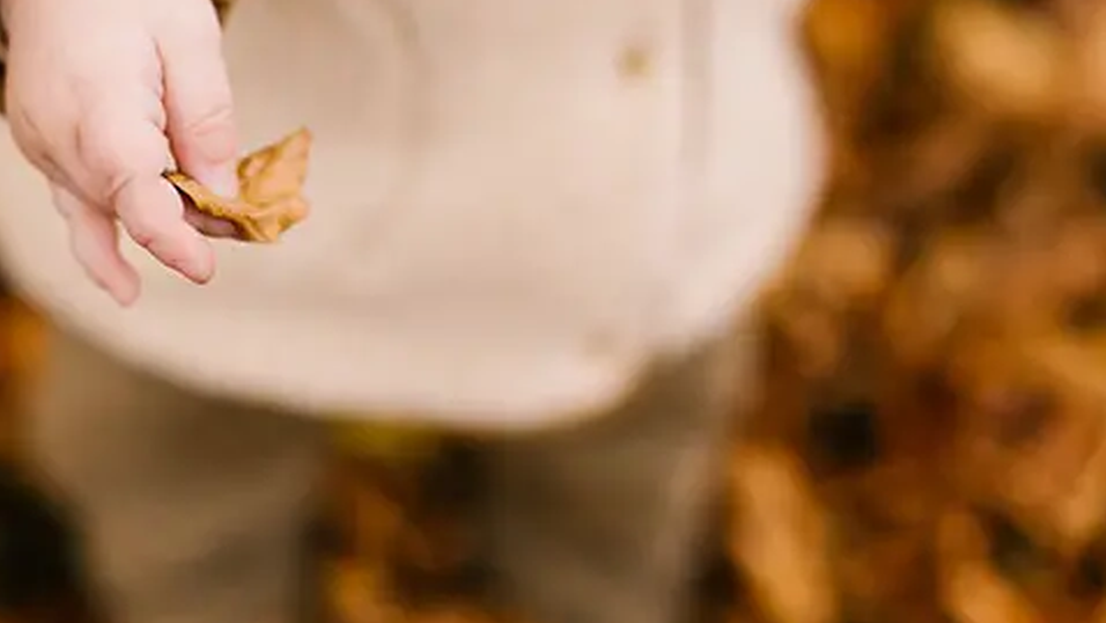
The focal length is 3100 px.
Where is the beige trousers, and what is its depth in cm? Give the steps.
Location: (260, 478)
Opposite edges: (45, 478), (704, 506)
Span in the image = √((704 − 45)² + (506 − 478)²) = 660 px
Real span ≈ 27.8 cm
Depth = focal length × real span ÷ span in the image = 3100 × 27.8 ÷ 660 = 130.6 cm
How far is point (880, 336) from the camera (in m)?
1.48
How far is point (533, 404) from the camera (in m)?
1.12
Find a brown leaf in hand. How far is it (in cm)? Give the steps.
Location: (257, 191)
Opposite edges: (202, 214), (306, 170)
Span in the image = √((306 − 202)² + (214 − 170)²) = 113 px
Real span ≈ 2.9 cm
Depth = focal length × real span ÷ span in the image = 3100 × 2.9 ÷ 113 = 79.6 cm
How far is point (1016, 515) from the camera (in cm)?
137.0
